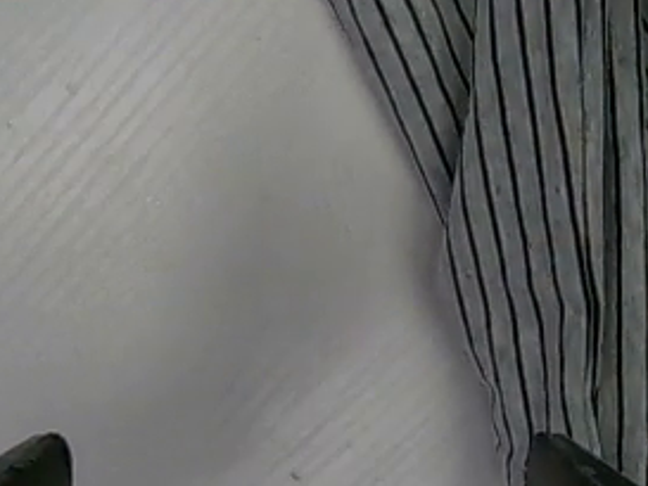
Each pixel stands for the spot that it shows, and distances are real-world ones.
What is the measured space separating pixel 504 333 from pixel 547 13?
73 millimetres

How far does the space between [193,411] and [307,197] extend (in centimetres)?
6.1

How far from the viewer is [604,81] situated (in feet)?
0.67

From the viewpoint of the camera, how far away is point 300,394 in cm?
23.1

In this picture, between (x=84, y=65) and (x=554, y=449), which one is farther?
(x=84, y=65)

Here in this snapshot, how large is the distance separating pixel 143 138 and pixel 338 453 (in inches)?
3.61

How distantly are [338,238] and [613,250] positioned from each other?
6.4cm

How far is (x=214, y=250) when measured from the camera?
22.3 centimetres

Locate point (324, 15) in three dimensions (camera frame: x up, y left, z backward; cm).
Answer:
(5.2, 0.0, -21.4)

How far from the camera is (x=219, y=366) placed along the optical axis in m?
0.23

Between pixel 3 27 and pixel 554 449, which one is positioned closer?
pixel 554 449

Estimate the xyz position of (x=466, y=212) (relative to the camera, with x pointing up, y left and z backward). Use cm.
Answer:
(0.7, -3.3, -21.6)

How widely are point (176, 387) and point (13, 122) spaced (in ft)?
0.24

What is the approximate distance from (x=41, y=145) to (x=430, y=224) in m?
0.09

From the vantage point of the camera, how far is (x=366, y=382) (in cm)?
23.1

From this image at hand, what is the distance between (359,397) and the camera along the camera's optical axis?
0.760ft

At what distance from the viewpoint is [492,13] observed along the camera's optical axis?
8.20 inches

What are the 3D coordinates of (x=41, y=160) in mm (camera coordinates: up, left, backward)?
(19, 65, -218)

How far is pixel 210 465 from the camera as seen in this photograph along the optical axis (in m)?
0.23

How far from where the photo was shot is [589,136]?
0.20 meters
